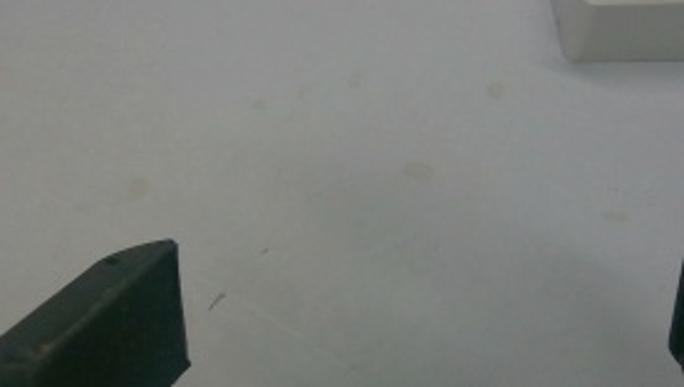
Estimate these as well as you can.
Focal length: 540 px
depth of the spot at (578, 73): 18.3 centimeters
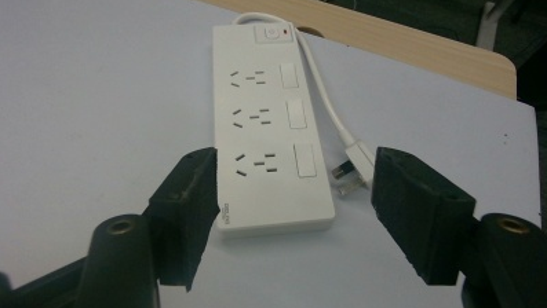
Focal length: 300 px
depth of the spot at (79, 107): 28.1 centimeters
